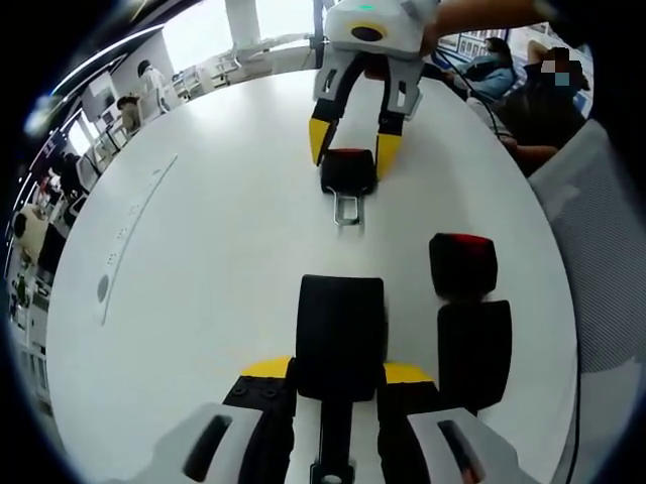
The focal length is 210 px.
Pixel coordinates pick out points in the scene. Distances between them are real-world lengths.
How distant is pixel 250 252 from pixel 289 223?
42 mm

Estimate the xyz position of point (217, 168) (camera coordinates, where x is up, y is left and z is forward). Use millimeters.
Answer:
(119, 151, 231)

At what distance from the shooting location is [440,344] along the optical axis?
0.119m

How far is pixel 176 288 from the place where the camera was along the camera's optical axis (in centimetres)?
15.9

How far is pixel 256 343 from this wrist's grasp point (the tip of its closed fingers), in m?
0.062

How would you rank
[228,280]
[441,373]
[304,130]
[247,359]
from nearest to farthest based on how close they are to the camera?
[441,373] < [247,359] < [228,280] < [304,130]

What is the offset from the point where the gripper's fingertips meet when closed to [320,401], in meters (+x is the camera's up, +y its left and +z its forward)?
(-0.036, 0.012, 0.003)

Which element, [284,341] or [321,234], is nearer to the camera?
[284,341]

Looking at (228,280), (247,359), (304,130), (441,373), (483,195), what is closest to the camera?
(441,373)

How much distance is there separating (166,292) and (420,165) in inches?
11.77

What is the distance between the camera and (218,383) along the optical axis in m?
0.123

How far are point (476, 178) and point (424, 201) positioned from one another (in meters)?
0.097

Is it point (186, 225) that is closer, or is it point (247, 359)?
point (247, 359)

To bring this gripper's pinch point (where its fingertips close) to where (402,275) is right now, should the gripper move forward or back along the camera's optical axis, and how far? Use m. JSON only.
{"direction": "forward", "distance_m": 0.039}

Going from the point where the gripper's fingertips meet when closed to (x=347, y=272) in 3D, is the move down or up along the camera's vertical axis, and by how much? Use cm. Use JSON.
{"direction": "up", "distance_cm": 4.9}

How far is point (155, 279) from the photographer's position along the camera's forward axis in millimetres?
164

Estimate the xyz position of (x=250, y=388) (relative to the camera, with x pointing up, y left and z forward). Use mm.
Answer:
(-53, 33, 70)

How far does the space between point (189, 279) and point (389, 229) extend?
7.26 inches

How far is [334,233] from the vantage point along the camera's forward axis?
0.174m

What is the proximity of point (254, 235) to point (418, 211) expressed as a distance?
0.149 metres

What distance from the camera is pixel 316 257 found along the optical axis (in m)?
0.165

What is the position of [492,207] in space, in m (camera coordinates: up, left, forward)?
(0.058, -0.176, 0.182)

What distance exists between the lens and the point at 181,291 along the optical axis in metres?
0.157

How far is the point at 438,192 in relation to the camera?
0.628 feet

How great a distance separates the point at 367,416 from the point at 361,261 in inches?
4.49

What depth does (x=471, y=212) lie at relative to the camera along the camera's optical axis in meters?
0.179

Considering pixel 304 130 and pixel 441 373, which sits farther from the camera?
pixel 304 130
